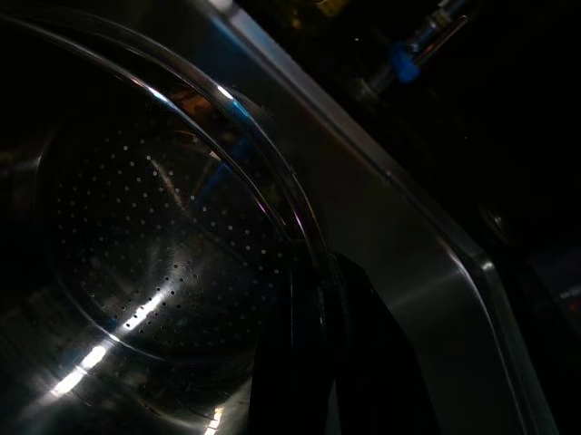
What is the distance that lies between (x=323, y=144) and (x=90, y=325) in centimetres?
29.6

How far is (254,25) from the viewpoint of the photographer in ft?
1.215

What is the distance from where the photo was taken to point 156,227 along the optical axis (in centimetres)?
16.1

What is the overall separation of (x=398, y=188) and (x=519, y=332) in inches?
7.38

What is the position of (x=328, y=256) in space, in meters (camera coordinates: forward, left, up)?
(0.090, -0.009, -0.011)

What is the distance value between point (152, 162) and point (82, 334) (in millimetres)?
96

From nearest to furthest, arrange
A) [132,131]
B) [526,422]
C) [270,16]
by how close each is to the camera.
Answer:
[132,131] → [526,422] → [270,16]

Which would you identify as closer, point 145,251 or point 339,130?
point 145,251

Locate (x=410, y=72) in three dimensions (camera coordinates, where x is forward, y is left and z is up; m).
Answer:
(0.387, -0.129, 0.147)

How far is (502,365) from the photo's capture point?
0.336m

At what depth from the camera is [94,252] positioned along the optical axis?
17.2 centimetres

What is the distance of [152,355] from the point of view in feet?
0.588

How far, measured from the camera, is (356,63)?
43.7cm

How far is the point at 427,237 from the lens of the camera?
17.23 inches

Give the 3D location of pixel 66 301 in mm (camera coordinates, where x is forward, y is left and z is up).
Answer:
(176, 108, -44)

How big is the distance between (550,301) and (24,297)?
1.666ft

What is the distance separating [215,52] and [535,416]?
441 mm

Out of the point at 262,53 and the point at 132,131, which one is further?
the point at 262,53

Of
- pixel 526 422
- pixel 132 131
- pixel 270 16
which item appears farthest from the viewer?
pixel 270 16

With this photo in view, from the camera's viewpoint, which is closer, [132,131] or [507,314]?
[132,131]

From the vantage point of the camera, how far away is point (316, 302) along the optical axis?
7.9 cm

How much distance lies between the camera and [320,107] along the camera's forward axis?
39.3 centimetres

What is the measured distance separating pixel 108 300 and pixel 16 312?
1.45 inches
